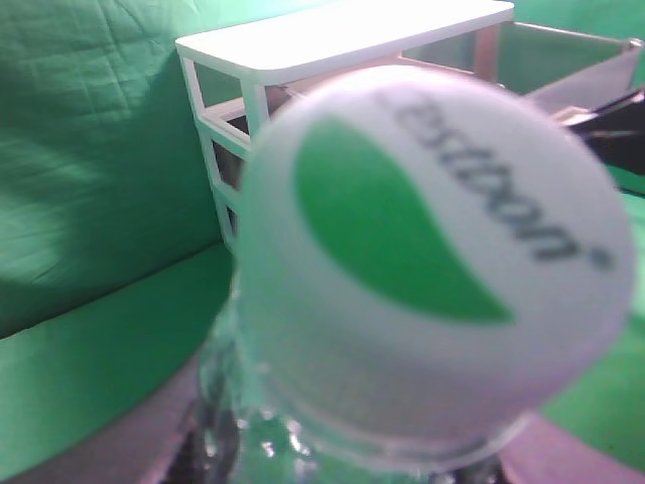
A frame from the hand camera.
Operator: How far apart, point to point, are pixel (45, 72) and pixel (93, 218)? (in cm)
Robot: Straight line: 18.3 centimetres.
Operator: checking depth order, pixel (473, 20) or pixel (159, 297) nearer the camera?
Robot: Pixel (473, 20) is in front.
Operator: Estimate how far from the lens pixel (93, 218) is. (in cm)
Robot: Its depth is about 63.7 centimetres.
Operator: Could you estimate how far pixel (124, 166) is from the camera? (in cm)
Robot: 63.6 centimetres, roughly.
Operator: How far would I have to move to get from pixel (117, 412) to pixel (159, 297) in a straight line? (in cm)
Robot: Estimated: 58.3 centimetres.
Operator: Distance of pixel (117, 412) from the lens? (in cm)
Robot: Close to 10.1 centimetres.
